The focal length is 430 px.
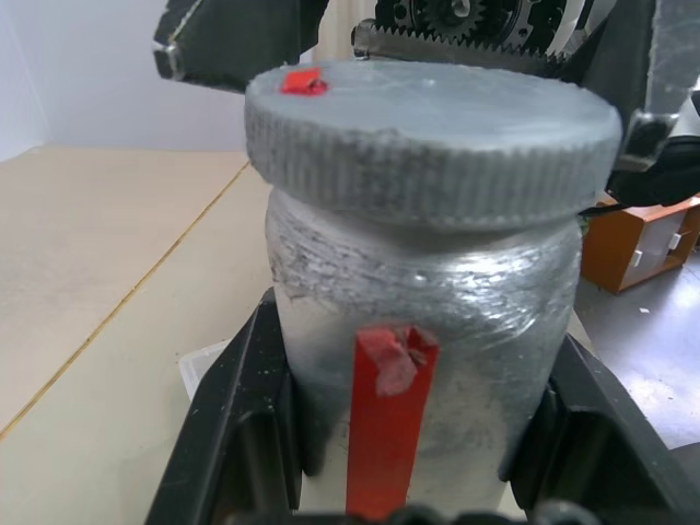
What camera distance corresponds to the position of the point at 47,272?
40.8 cm

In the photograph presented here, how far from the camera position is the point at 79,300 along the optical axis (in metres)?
0.373

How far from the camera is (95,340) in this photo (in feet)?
1.081

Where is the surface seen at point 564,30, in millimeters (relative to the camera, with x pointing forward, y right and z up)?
(99, 50, 55)

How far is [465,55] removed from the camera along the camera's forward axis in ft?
0.356

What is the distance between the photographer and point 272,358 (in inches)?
2.60

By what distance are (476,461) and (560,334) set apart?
22 millimetres

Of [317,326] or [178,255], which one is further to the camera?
[178,255]

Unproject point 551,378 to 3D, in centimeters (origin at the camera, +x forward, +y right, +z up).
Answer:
(6.4, 3.0, -1.7)

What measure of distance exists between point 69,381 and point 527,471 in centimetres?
32.2

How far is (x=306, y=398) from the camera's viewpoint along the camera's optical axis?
0.064 meters

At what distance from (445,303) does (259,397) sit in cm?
2.9

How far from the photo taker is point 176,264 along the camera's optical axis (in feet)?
1.366

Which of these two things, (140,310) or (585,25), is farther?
(140,310)

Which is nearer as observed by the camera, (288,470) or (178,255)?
(288,470)

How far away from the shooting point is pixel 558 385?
2.47 inches

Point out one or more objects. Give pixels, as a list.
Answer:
- jar (421,350)

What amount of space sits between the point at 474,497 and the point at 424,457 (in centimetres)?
1.5
